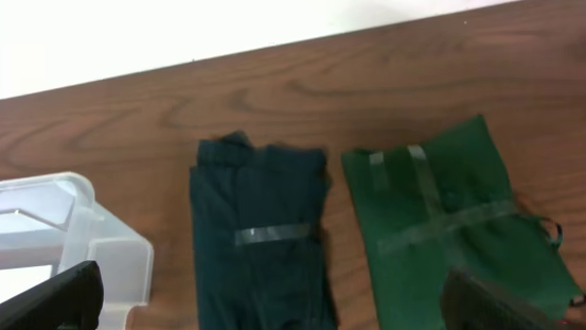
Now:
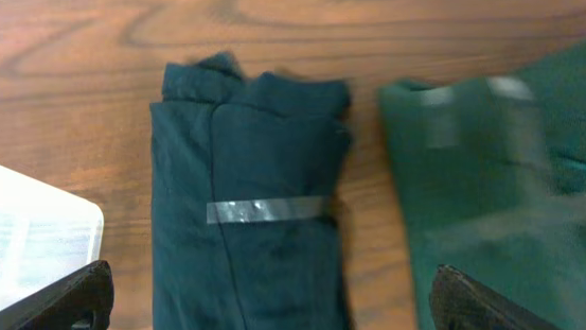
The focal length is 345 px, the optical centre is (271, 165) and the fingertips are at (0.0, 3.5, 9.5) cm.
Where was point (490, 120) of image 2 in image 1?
[408, 171]
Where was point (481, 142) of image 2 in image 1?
[403, 185]
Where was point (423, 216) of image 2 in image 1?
[372, 233]
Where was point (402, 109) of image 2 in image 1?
[357, 167]
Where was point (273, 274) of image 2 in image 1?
[281, 274]
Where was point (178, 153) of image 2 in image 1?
[212, 201]
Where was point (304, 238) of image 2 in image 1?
[300, 250]
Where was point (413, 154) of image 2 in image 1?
[366, 195]
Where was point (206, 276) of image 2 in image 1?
[236, 279]
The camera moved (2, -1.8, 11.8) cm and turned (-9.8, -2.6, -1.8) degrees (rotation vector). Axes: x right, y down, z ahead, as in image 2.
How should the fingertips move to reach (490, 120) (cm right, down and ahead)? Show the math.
In image 1: (408, 171)
Lens distortion: small
Corrected for the turn = (408, 171) rotated by (9.8, 2.6, 1.8) degrees = (429, 116)
Parallax in x = 429 − 490 = -61 px
Pixels from centre = 429 − 271 = 158 px
Depth = (focal length × move right − pixels from centre × move ahead) ÷ parallax = (345 × 2 − 158 × 11.8) ÷ (-61) = (690 − 1864.4) ÷ (-61) = -1174.4 ÷ (-61) = 19.3 cm
Right of the camera = (x − centre x) × depth ÷ focal length = (490 − 271) × 19.3 ÷ 345 = 12.3 cm
Down from the camera = (y − centre y) × depth ÷ focal length = (120 − 165) × 19.3 ÷ 345 = -2.5 cm
From the fingertips = (right, down, depth) − fingertips = (12.3, -2.5, 19.3) − (0.0, 3.5, 9.5) = (12.3, -6.0, 9.8) cm
If I closed now, would that point be between the fingertips? no
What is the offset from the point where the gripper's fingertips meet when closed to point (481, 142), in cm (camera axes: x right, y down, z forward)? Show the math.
In image 1: (403, 185)
Lens distortion: small
Corrected for the turn = (403, 185) rotated by (9.8, 2.6, 1.8) degrees = (422, 130)
Parallax in x = 422 − 481 = -59 px
Pixels from centre = 422 − 271 = 151 px
Depth = (focal length × move right − pixels from centre × move ahead) ÷ parallax = (345 × 2 − 151 × 11.8) ÷ (-59) = (690 − 1781.8) ÷ (-59) = -1091.8 ÷ (-59) = 18.5 cm
Right of the camera = (x − centre x) × depth ÷ focal length = (481 − 271) × 18.5 ÷ 345 = 11.3 cm
Down from the camera = (y − centre y) × depth ÷ focal length = (142 − 165) × 18.5 ÷ 345 = -1.2 cm
From the fingertips = (right, down, depth) − fingertips = (11.3, -1.2, 18.5) − (0.0, 3.5, 9.5) = (11.3, -4.7, 9.0) cm
If I closed now, would that point be between the fingertips? no
